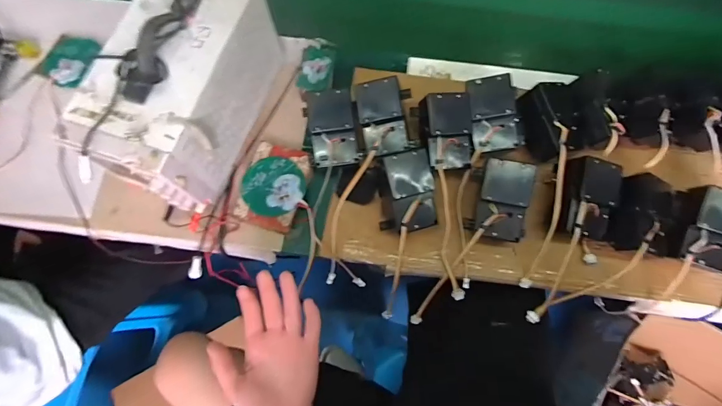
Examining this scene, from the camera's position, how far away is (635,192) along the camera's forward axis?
469mm

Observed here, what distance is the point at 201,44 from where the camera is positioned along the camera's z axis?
43.5 cm

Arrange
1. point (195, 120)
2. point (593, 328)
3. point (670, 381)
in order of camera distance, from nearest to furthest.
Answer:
point (195, 120)
point (593, 328)
point (670, 381)

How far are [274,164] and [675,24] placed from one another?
2.443 feet

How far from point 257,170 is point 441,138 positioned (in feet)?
0.84

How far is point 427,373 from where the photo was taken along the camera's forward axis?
2.259 feet

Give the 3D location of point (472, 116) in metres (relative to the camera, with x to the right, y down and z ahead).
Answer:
(0.154, -0.118, 0.509)

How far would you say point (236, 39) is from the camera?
45.2 centimetres

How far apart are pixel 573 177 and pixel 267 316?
408 mm

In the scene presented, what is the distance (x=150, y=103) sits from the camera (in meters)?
0.41

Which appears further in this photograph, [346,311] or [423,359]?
[346,311]

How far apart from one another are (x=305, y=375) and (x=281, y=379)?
25 mm

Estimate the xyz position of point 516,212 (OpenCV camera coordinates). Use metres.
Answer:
(0.197, 0.012, 0.463)

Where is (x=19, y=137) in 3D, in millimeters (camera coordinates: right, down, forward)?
(-485, -93, 555)

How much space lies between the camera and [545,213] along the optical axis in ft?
1.66

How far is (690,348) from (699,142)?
0.89m

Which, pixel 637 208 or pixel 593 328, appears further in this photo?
pixel 593 328

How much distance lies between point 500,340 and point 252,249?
19.11 inches

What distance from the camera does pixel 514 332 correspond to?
0.68 metres

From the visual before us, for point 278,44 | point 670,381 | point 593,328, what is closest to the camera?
point 278,44

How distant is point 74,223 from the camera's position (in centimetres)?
51.1

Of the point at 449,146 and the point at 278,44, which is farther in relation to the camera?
the point at 278,44

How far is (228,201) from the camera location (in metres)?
0.53
